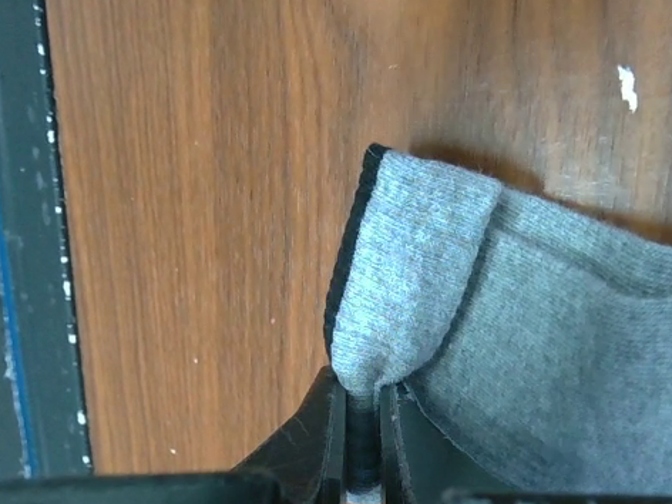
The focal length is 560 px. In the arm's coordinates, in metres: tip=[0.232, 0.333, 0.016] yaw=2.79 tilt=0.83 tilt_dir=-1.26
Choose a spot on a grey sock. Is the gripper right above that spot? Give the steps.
Grey sock: pixel (608, 360)
Going straight down, the gripper lands at: (388, 367)
Gap right in the image ~ 0.061 m
Gap up in the image ~ 0.019 m
Image right, in the arm's axes = (cos(yaw), sin(yaw)) = (cos(2.79), sin(2.79)) = (-0.939, 0.344)
Image up, in the arm's axes = (-sin(yaw), cos(yaw)) = (-0.344, -0.939)
Move = gap right * image right + gap up * image up = 0.061 * (-0.939, 0.344) + 0.019 * (-0.344, -0.939) = (-0.064, 0.003) m
Target = tip + move = (0.232, 0.333) + (-0.064, 0.003) = (0.168, 0.336) m
Distance to move = sqrt((-0.064)**2 + 0.003**2) = 0.064 m
Lined up (within 0.02 m)? 0.064 >= 0.02, so no
